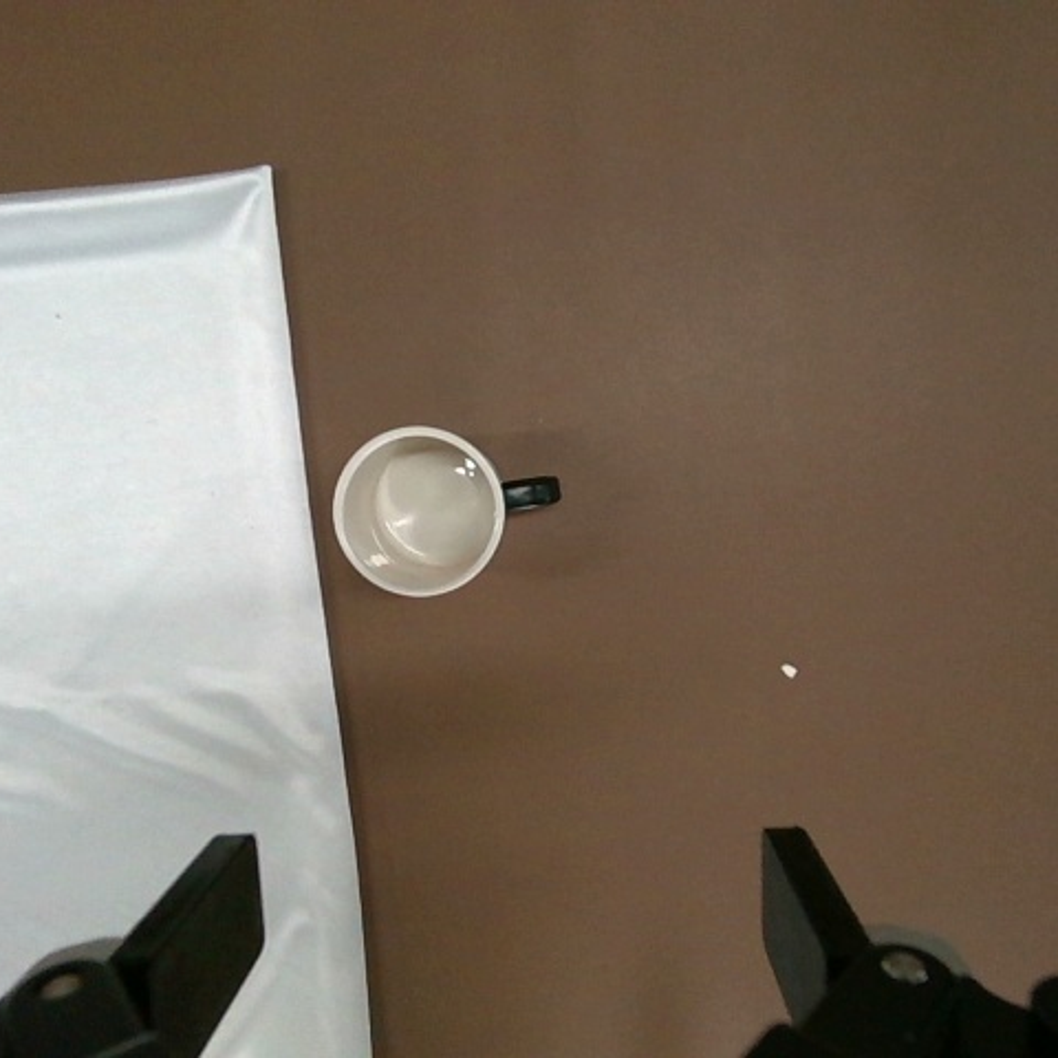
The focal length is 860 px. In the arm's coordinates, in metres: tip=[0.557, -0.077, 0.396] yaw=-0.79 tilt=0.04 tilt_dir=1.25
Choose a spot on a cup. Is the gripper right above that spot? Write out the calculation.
Cup: at (424, 505)
Where the gripper would land: (558, 573)
Offset right in the image ~ -0.086 m
Offset up in the image ~ 0.046 m
Image right, in the arm's axes = (cos(yaw), sin(yaw)) = (cos(-0.79), sin(-0.79)) = (0.704, -0.710)
Image up, in the arm's axes = (-sin(yaw), cos(yaw)) = (0.710, 0.704)
Move = offset right * image right + offset up * image up = -0.086 * (0.704, -0.710) + 0.046 * (0.710, 0.704) = (-0.028, 0.093) m
New position = tip + move = (0.557, -0.077) + (-0.028, 0.093) = (0.529, 0.016) m
Length of the move = sqrt((-0.028)**2 + 0.093**2) = 0.097 m
Lined up (within 0.02 m)? 0.097 >= 0.02, so no
